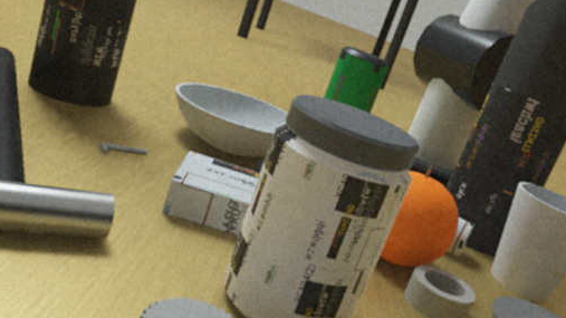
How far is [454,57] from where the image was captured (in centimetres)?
63.9

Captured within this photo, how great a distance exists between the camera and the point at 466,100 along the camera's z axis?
2.125 feet

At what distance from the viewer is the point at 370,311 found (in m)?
0.366

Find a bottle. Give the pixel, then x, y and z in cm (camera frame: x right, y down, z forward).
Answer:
(538, 92), at (23.3, -6.1, 50.2)

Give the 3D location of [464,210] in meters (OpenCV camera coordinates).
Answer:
(0.179, 0.051, 0.546)

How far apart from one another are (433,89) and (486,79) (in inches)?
2.65

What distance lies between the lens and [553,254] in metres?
0.454

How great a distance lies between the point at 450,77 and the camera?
64.8 centimetres

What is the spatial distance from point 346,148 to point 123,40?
36.4 centimetres

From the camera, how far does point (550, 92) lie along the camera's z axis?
0.498 metres

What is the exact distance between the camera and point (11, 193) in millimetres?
316

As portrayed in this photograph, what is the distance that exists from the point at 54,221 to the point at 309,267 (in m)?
0.143

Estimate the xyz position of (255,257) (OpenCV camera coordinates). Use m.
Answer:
(-0.014, 0.052, 0.305)

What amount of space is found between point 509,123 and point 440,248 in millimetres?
166

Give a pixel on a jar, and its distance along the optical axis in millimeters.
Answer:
[318, 218], 284 millimeters

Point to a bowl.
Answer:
[230, 109]

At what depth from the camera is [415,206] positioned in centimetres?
41.5
